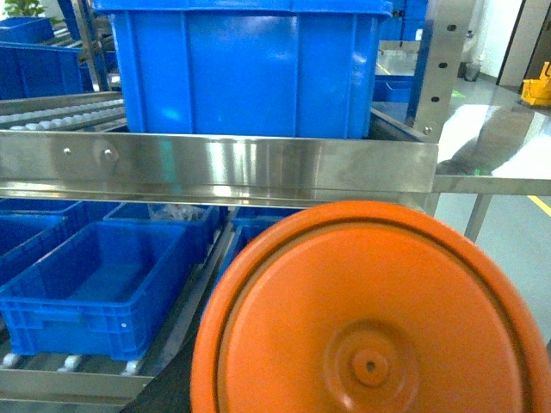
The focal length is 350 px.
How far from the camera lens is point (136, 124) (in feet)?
1.531

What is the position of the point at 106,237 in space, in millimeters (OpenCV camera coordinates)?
(-587, 78, 1153)

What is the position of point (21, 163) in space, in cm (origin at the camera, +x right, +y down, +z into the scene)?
(-37.0, -7.3, 48.8)

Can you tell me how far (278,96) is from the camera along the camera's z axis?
0.438 m

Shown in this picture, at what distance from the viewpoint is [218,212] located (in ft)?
4.485

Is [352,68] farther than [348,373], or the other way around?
[352,68]

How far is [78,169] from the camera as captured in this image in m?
0.484

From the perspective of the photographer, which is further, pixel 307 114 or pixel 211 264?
pixel 211 264

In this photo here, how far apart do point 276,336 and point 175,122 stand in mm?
386

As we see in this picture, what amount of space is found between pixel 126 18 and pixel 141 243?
0.867 meters

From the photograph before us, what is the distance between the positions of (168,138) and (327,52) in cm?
22.8

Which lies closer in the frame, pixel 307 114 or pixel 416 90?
pixel 307 114

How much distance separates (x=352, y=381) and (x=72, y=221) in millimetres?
1342

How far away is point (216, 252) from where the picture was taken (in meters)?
1.262

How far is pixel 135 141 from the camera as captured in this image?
45.7 cm

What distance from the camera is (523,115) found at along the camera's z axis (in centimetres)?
107.8

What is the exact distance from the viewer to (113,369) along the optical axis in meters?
0.810
